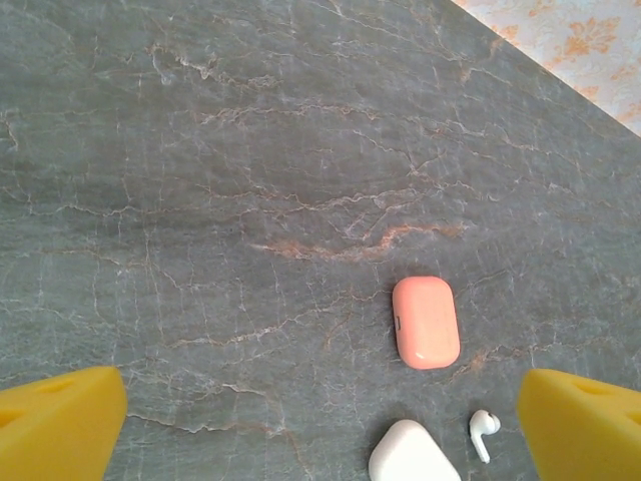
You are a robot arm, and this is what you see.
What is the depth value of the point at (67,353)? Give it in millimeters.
Looks like 180 mm.
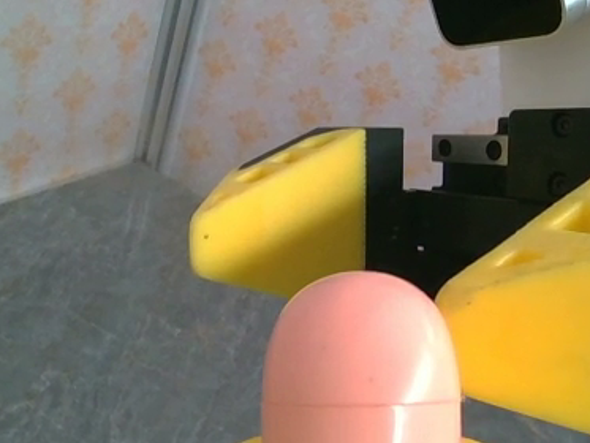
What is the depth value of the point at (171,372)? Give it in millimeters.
Looks like 549 mm.
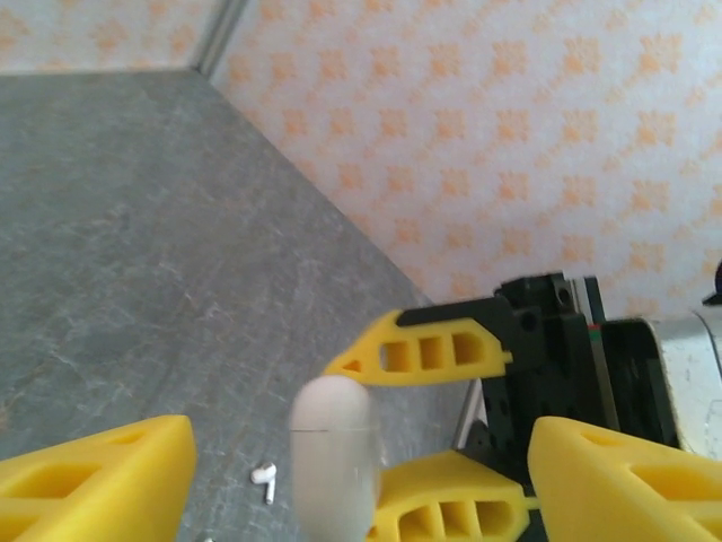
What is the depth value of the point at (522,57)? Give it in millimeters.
Looks like 623 mm.
